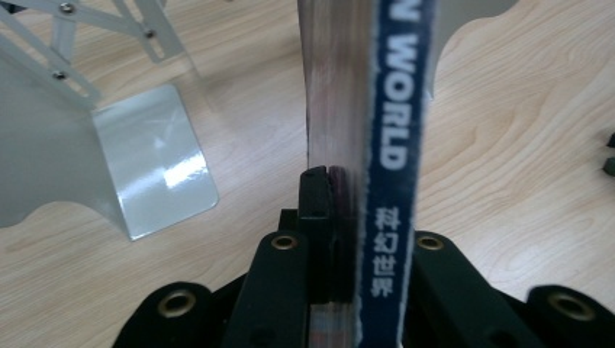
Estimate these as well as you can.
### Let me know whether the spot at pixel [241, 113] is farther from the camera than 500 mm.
No

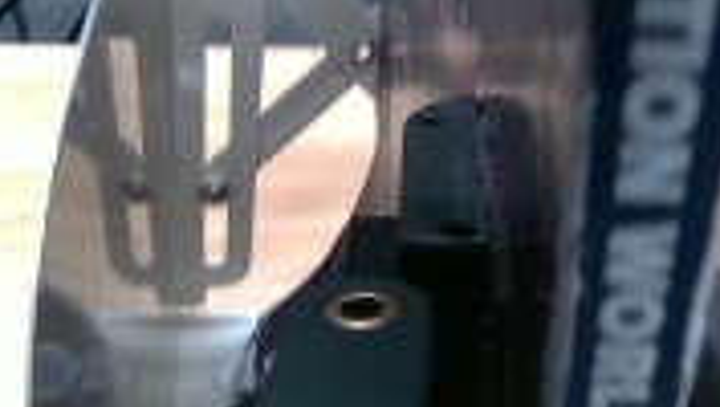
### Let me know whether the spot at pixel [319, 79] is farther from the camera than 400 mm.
No

